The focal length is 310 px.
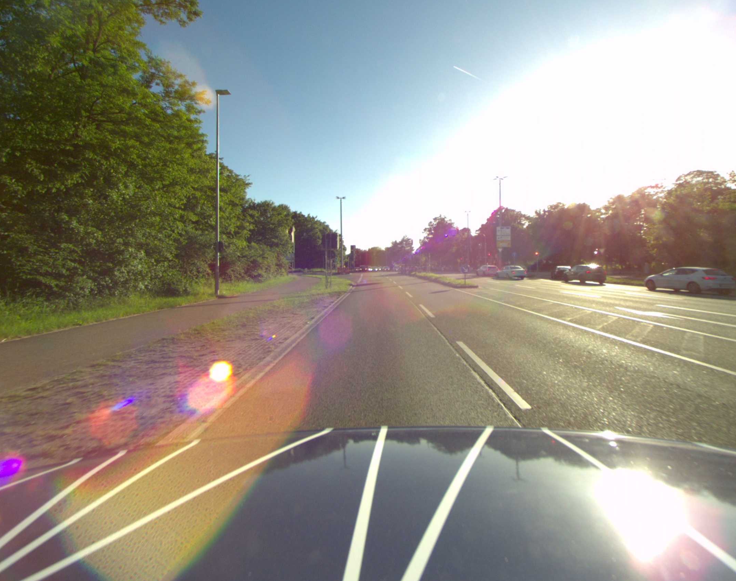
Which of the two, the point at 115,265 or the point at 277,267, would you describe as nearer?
the point at 115,265

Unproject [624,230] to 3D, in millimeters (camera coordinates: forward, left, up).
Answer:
(68124, -59452, 13756)

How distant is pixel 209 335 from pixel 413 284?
1780 centimetres

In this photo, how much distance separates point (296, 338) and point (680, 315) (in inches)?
421

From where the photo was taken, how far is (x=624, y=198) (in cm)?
6574

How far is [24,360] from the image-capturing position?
20.0 feet

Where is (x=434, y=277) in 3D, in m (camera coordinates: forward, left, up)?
(29.91, -6.53, 1.33)

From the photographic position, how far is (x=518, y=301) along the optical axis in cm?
1263

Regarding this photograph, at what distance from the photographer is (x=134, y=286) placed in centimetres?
1261

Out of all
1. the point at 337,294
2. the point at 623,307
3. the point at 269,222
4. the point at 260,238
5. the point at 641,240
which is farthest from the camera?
the point at 641,240

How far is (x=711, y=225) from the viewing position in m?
27.6

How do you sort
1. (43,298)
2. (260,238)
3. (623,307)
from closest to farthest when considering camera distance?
1. (43,298)
2. (623,307)
3. (260,238)

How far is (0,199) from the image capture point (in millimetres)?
10679

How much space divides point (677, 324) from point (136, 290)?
56.8 feet

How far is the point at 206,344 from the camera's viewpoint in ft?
24.5

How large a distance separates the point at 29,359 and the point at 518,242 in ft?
278

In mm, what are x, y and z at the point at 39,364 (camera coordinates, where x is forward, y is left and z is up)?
(5965, 5777, -1278)

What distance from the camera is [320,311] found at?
40.2ft

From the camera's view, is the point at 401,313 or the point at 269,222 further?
the point at 269,222

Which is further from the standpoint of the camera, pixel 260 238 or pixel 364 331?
pixel 260 238

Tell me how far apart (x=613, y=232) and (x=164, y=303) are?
87.1 metres

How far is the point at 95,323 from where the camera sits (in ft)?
29.4

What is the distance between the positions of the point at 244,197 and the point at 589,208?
79.0m
